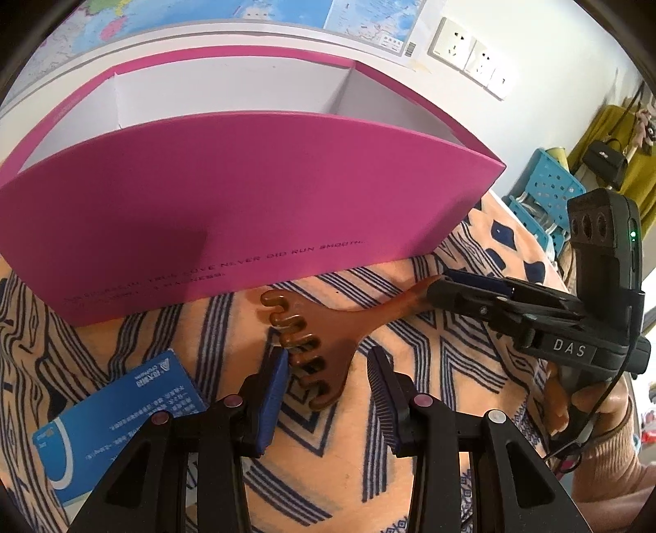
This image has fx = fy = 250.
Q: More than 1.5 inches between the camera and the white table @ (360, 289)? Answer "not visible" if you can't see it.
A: not visible
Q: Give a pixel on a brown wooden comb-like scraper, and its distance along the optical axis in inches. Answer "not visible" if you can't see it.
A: (315, 335), 5.0 inches
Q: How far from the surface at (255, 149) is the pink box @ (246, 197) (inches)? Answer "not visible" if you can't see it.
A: ~0.8 inches.
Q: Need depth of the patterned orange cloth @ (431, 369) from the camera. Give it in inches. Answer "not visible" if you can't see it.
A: ~5.8 inches.
